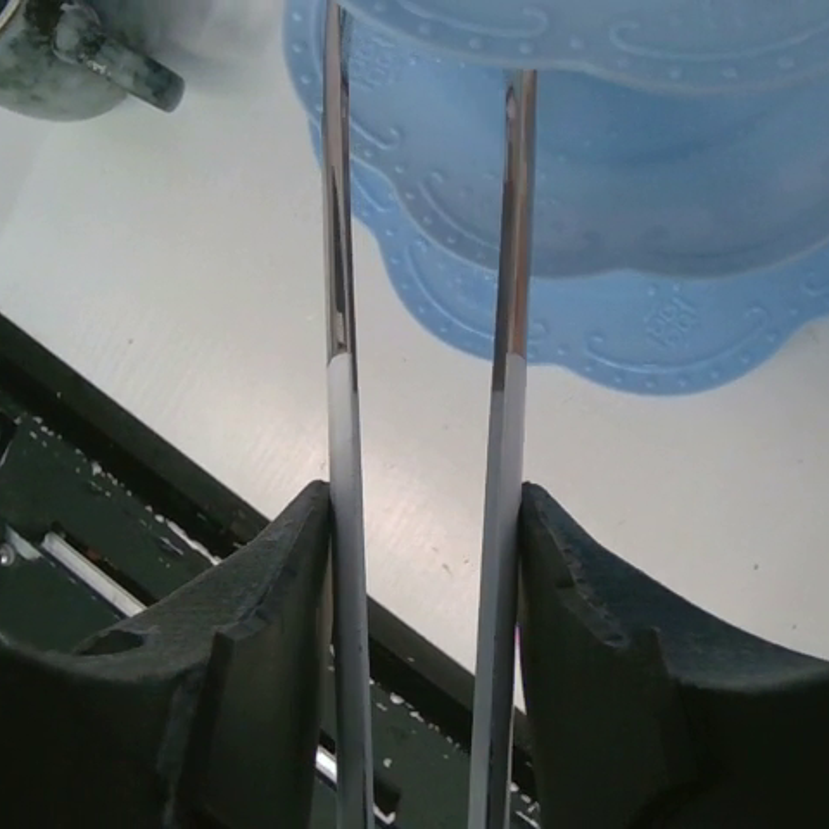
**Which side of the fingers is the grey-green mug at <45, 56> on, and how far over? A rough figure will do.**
The off-center distance of the grey-green mug at <45, 56> from the gripper centerline is 15 cm to the left.

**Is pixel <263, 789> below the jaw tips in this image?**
Yes.

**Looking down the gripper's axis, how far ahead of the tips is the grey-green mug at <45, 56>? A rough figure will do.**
Looking down the gripper's axis, the fingertips are behind the grey-green mug at <45, 56> by 21 cm.

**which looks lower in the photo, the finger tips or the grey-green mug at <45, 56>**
The finger tips are lower in the photo.

